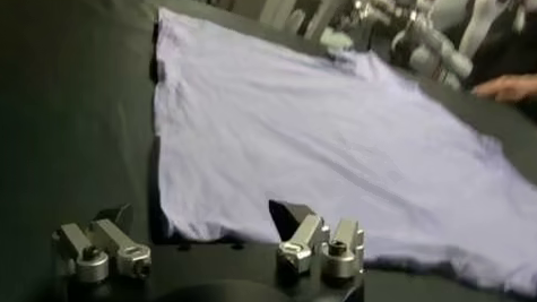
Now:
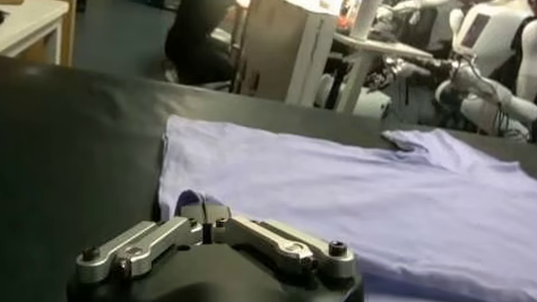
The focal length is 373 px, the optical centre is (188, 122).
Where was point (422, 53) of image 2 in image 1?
[387, 0]
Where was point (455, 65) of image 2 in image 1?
[413, 15]
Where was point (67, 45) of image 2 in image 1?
out of view
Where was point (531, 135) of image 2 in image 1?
[462, 89]
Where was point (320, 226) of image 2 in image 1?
[267, 107]
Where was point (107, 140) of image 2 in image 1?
[103, 24]
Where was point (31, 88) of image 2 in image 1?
out of view
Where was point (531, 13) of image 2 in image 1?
out of view
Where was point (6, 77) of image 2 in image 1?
out of view
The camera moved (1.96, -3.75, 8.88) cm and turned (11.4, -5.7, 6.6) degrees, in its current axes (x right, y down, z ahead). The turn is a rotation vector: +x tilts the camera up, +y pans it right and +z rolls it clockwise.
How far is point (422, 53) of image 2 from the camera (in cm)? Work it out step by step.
Same point in image 1: (387, 0)
Lens distortion: small
Corrected for the turn = (387, 0) rotated by (-11.4, 5.7, -6.6) degrees = (414, 50)
Disparity in x = 414 − 422 = -8 px, too small to triangulate
Depth by eye ≈ 145.6 cm
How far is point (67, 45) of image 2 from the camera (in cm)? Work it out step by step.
Same point in image 1: out of view, so can't triangulate
Depth by eye ≈ 199.7 cm
